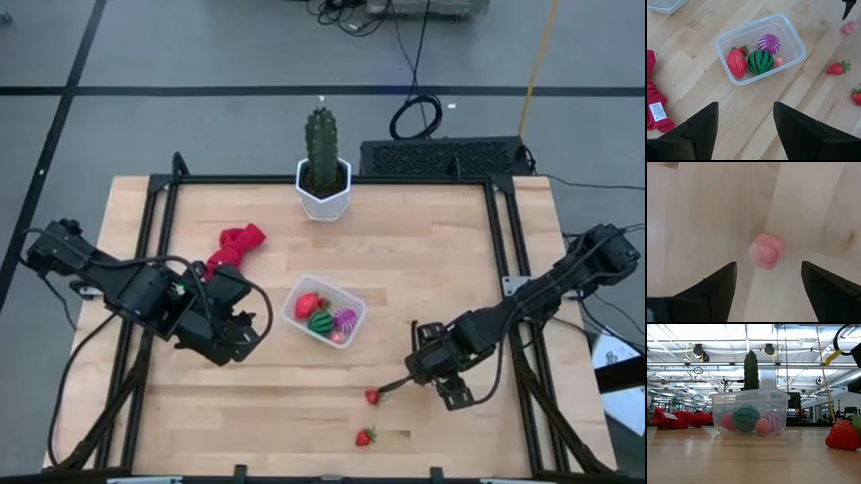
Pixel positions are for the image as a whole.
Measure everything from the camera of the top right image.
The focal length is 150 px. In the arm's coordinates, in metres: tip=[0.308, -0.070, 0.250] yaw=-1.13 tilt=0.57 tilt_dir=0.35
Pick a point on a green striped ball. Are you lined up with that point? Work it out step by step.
Green striped ball: at (760, 61)
Going straight down, the gripper lands at: (732, 114)
Gap right in the image ~ 0.058 m
Gap up in the image ~ 0.114 m
Image right, in the arm's axes = (cos(yaw), sin(yaw)) = (cos(-1.13), sin(-1.13)) = (0.427, -0.904)
Image up, in the arm's axes = (-sin(yaw), cos(yaw)) = (0.904, 0.427)
Move = gap right * image right + gap up * image up = 0.058 * (0.427, -0.904) + 0.114 * (0.904, 0.427) = (0.128, -0.004) m
New position = tip + move = (0.308, -0.070) + (0.128, -0.004) = (0.436, -0.074) m
Length of the move = sqrt(0.128**2 + (-0.004)**2) = 0.128 m
Lined up (within 0.02 m)? 0.128 >= 0.02, so no
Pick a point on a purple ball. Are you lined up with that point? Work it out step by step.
Purple ball: at (769, 43)
Going straight down, the gripper lands at: (732, 114)
Gap right in the image ~ 0.087 m
Gap up in the image ~ 0.167 m
Image right, in the arm's axes = (cos(yaw), sin(yaw)) = (cos(-1.13), sin(-1.13)) = (0.427, -0.904)
Image up, in the arm's axes = (-sin(yaw), cos(yaw)) = (0.904, 0.427)
Move = gap right * image right + gap up * image up = 0.087 * (0.427, -0.904) + 0.167 * (0.904, 0.427) = (0.188, -0.007) m
New position = tip + move = (0.308, -0.070) + (0.188, -0.007) = (0.496, -0.077) m
Length of the move = sqrt(0.188**2 + (-0.007)**2) = 0.188 m
Lined up (within 0.02 m)? 0.188 >= 0.02, so no
